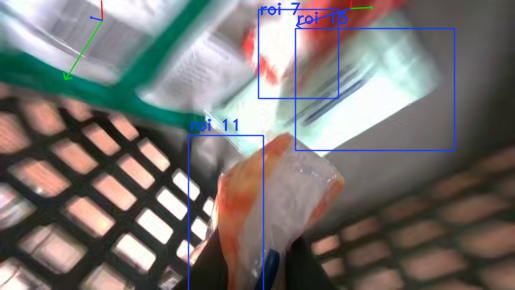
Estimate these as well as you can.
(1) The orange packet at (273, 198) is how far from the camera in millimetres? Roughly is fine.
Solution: 80 millimetres
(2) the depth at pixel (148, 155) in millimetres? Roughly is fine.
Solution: 207 millimetres
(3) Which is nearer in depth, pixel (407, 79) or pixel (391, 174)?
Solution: pixel (407, 79)
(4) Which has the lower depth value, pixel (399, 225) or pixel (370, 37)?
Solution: pixel (370, 37)
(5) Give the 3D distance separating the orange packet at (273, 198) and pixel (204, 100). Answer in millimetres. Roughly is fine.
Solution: 127 millimetres
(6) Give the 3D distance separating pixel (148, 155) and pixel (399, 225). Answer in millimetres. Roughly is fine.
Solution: 198 millimetres
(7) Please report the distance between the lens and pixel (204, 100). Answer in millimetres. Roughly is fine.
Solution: 189 millimetres
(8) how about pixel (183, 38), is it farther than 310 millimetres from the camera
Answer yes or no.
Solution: no
